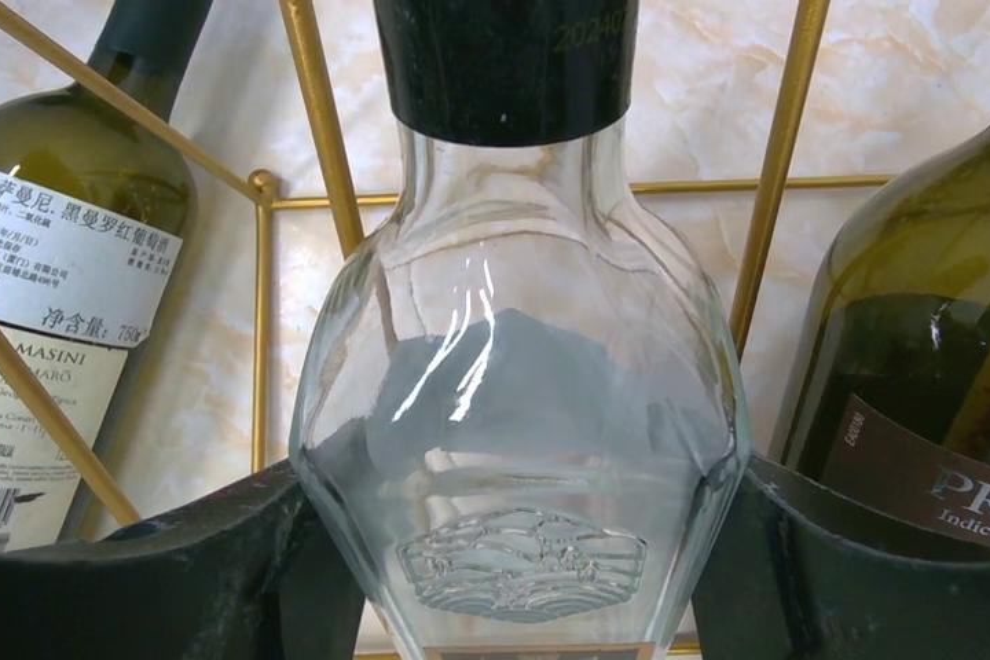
How distant is the rack at (256, 186) from the gripper fingertips? Answer in a sentence. The distance from the fingertips to the rack at (256, 186) is 18.4 centimeters.
how much to nudge the hand left or right for the wine bottle at (952, 420)
Answer in a sentence. The arm's lateral step to align the jaws with the wine bottle at (952, 420) is 7.4 centimeters right.
